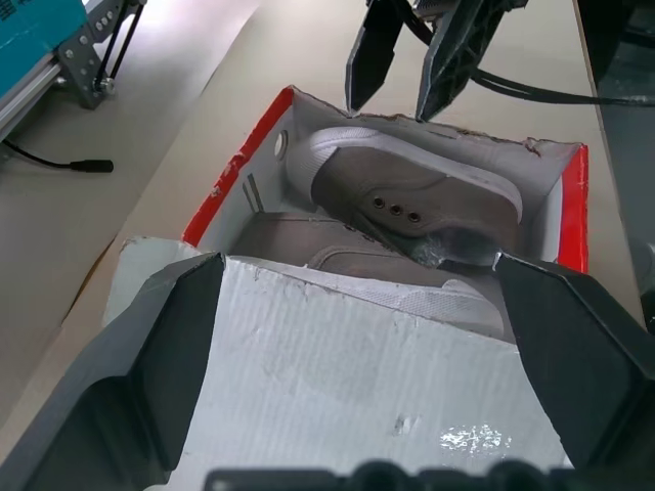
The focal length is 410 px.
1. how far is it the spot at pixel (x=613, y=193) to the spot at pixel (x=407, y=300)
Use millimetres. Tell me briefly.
approx 236mm
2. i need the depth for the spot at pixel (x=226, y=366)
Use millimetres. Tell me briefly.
It's about 188mm away.
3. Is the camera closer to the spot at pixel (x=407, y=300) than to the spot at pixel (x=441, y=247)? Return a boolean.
True
